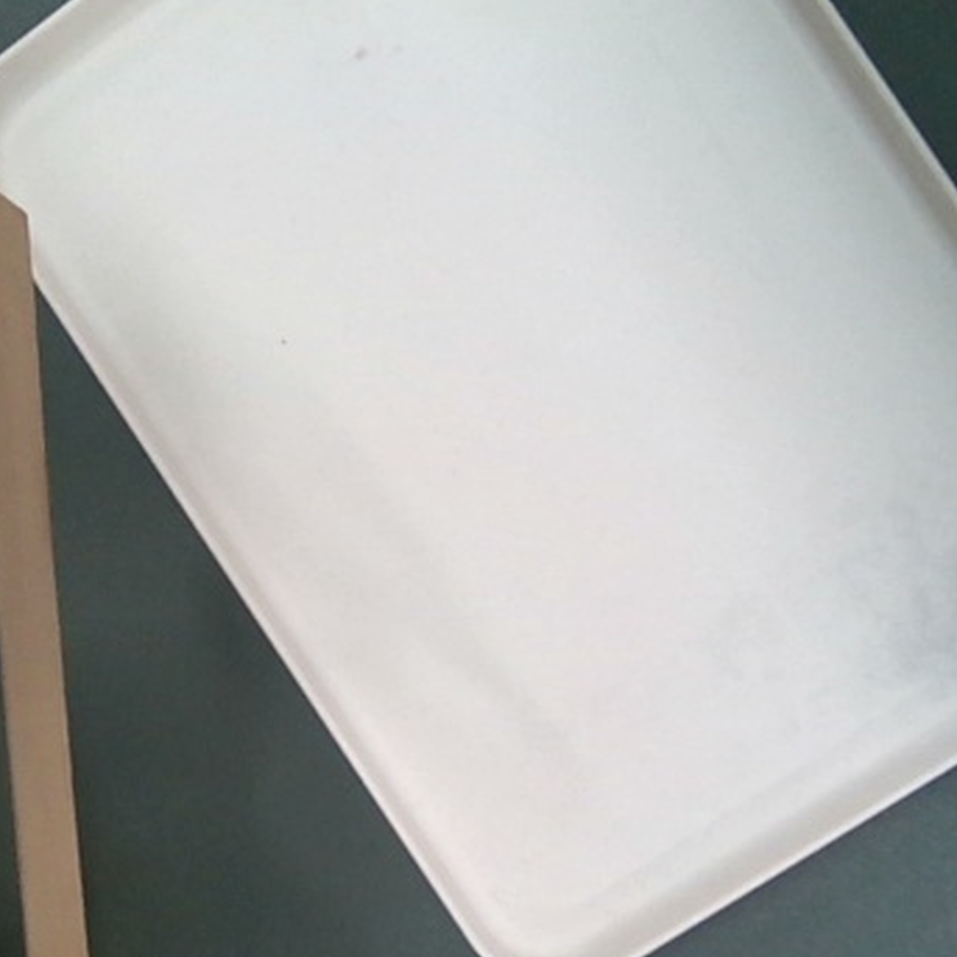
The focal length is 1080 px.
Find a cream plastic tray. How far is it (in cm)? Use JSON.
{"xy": [553, 322], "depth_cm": 36.4}
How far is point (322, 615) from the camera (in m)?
0.38
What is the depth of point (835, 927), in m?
0.37
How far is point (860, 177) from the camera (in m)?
0.35
